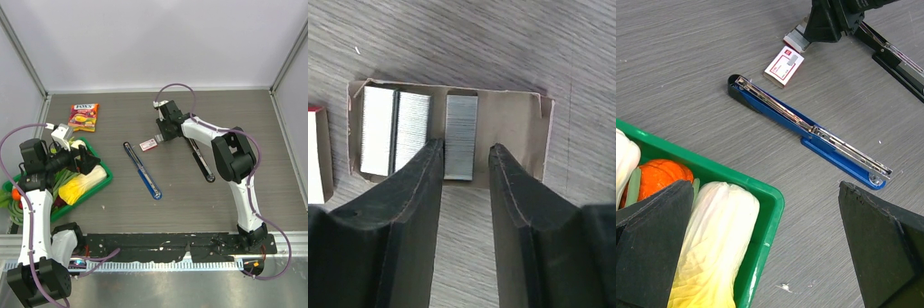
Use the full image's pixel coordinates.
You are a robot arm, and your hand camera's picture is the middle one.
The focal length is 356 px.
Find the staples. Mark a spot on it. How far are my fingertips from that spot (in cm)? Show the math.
Where the fingertips would meet: pixel (465, 149), depth: about 14.9 cm
Staples: pixel (461, 133), depth: about 14.3 cm
Forward = object depth - fingertip depth = 14.3 - 14.9 = -0.6 cm
Right of the fingertips: about -0.1 cm
Down from the fingertips: about -0.7 cm
Total distance = sqrt(forward^2 + right^2 + down^2) = sqrt((-0.6)^2 + (-0.1)^2 + (-0.7)^2) = 0.9 cm
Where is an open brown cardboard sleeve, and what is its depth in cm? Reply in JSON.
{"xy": [515, 127], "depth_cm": 14.6}
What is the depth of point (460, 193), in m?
0.16
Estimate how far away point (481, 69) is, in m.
0.14
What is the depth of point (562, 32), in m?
0.14
